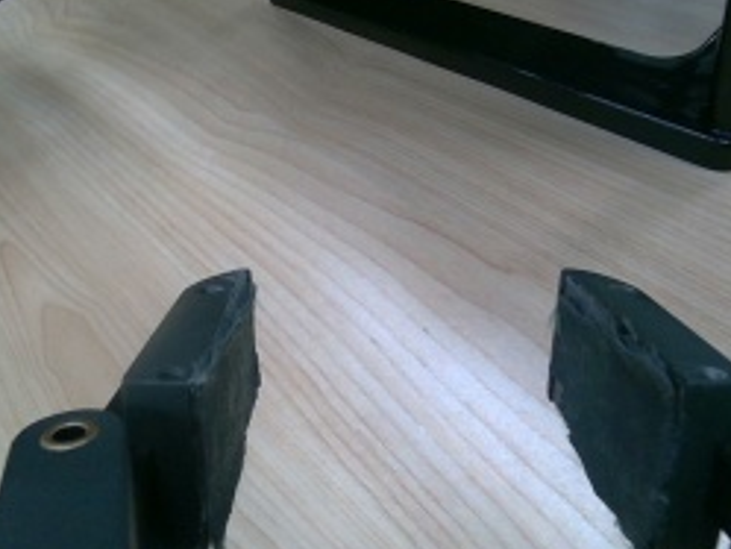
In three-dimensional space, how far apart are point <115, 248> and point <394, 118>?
134 mm
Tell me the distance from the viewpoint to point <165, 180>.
296 mm
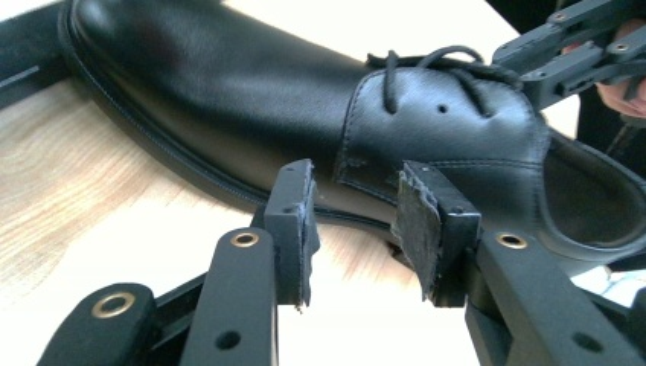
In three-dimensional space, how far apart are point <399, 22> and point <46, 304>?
322 mm
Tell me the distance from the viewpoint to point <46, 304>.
121 mm
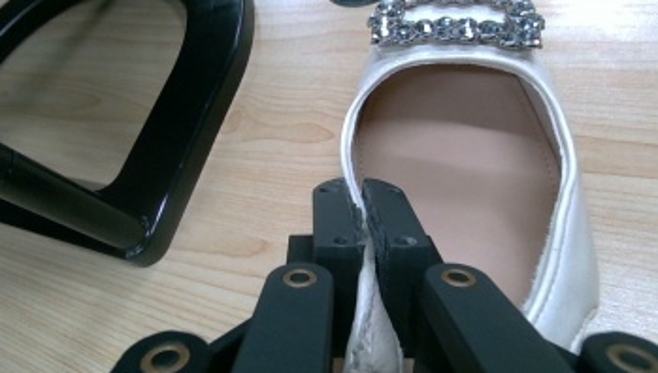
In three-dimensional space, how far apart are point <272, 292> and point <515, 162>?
114 mm
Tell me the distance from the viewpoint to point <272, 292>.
68 mm
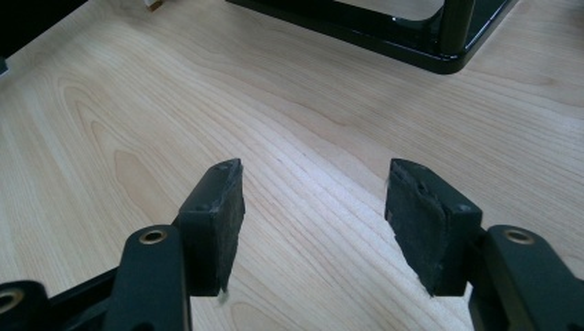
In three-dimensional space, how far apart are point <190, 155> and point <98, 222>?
84 mm
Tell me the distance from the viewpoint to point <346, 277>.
157 mm
